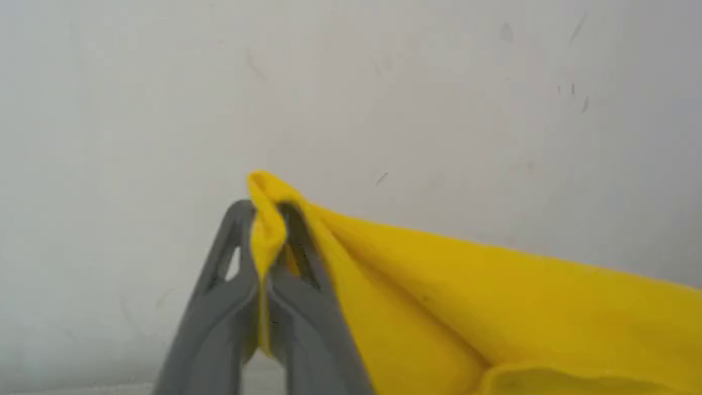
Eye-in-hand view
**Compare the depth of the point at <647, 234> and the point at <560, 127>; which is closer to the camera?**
Looks like the point at <560, 127>.

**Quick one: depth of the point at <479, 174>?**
That's 18.9 inches.

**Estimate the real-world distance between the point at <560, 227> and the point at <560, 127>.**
4.5 inches

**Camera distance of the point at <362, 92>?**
About 16.0 inches.

